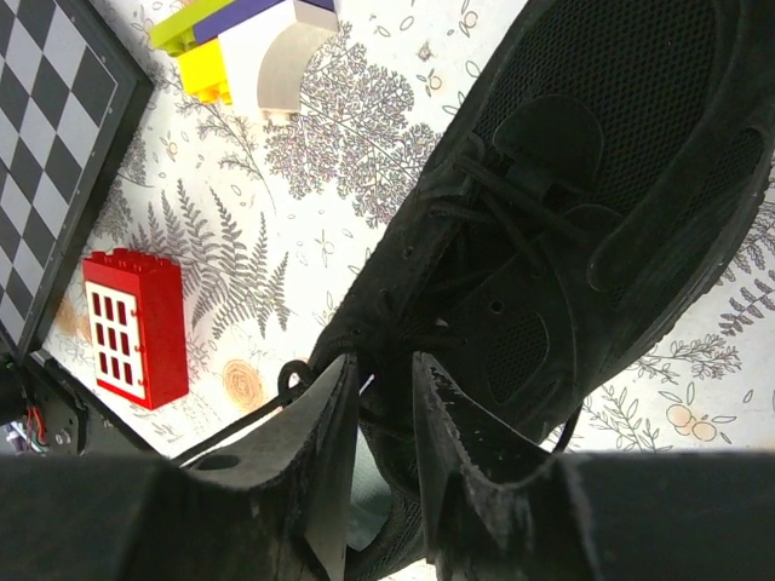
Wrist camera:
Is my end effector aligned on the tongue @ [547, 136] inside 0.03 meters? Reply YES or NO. NO
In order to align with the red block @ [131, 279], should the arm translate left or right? Left
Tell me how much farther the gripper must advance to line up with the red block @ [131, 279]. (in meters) About 0.138 meters
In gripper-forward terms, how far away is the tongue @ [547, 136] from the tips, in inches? About 1.7 inches
